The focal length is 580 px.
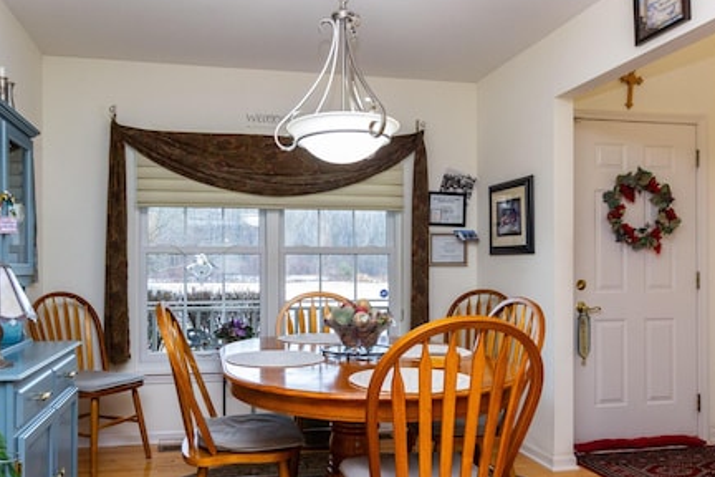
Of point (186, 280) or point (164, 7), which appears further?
point (186, 280)

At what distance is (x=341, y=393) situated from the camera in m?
1.66

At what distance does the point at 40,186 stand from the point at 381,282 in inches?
89.3

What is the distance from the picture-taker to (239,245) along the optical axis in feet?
12.2

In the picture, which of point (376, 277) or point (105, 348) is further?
point (376, 277)

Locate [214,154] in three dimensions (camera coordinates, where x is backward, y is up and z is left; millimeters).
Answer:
(-3565, 518, 900)

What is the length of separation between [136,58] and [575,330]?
10.3ft

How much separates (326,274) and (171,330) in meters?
2.03

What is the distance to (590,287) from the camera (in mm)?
3659

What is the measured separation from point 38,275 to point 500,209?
9.51 ft

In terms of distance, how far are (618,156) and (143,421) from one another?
328 centimetres

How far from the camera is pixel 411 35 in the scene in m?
3.34

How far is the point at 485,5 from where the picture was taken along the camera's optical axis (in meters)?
3.03

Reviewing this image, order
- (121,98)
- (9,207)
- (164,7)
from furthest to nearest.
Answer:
(121,98) → (164,7) → (9,207)

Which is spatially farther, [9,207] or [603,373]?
[603,373]

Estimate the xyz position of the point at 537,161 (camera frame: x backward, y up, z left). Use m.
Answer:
(-3.49, 0.44, -1.03)

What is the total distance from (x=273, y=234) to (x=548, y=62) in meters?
1.91

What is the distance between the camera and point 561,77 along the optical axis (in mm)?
3279

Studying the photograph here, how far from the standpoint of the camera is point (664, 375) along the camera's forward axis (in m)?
3.76

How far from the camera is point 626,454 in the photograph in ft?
11.4

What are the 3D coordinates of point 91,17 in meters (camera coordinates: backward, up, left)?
(-2.93, 1.14, 1.37)

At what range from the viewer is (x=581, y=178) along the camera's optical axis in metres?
3.69

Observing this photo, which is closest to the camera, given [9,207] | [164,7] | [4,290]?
[4,290]
